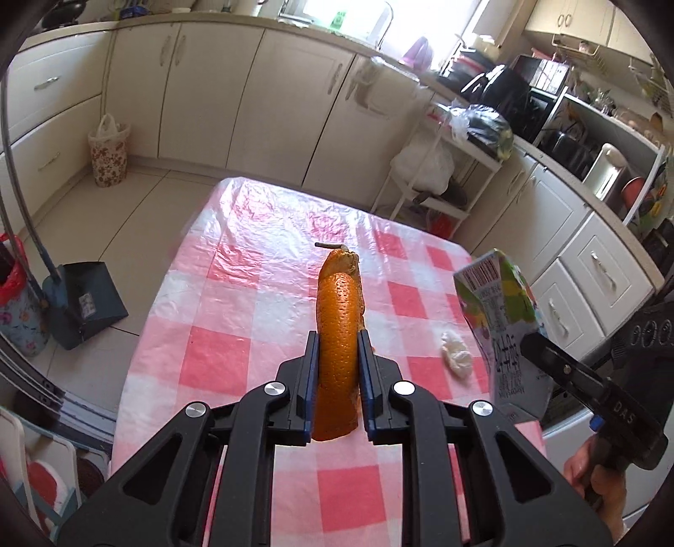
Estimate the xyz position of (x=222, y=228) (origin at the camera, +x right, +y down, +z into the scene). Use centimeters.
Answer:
(-13.8, -5.6, 29.5)

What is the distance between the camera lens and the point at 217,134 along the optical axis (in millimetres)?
917

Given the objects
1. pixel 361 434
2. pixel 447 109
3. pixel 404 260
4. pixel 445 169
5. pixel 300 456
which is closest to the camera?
pixel 300 456

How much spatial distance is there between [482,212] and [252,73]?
113.0 cm

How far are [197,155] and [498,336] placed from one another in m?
1.246

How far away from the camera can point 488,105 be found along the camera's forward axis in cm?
85.6

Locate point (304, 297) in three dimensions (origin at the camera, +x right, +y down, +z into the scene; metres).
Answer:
(-0.032, 0.026, 0.275)

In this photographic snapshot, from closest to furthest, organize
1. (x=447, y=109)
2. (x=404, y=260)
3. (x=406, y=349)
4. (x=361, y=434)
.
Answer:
(x=361, y=434), (x=406, y=349), (x=404, y=260), (x=447, y=109)

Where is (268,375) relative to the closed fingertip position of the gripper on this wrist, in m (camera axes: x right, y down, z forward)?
(-0.055, 0.050, 0.070)

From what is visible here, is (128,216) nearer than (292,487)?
No

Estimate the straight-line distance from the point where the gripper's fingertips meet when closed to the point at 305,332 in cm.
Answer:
12.0

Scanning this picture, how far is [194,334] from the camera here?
0.195 meters

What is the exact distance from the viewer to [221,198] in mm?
332

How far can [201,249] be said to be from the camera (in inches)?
10.27

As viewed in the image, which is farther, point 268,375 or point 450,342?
point 450,342

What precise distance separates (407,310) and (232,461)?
0.302 m

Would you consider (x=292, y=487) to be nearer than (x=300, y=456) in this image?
Yes

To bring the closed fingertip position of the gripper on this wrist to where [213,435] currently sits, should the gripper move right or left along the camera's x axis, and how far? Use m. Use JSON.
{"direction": "left", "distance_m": 0.037}

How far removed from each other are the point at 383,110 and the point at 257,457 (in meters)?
1.030

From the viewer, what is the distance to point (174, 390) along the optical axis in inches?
6.10

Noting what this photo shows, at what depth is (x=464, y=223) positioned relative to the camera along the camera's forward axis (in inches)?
43.69

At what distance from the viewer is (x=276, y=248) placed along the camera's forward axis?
30.8cm

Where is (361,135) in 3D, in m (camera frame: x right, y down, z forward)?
(0.109, -0.577, 0.975)

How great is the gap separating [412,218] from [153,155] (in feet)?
4.245

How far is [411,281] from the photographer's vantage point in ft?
1.215

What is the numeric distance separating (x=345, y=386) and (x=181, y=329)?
16.5 cm

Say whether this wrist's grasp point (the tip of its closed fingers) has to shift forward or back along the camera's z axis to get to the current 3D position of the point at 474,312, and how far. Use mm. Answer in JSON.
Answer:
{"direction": "forward", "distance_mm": 36}
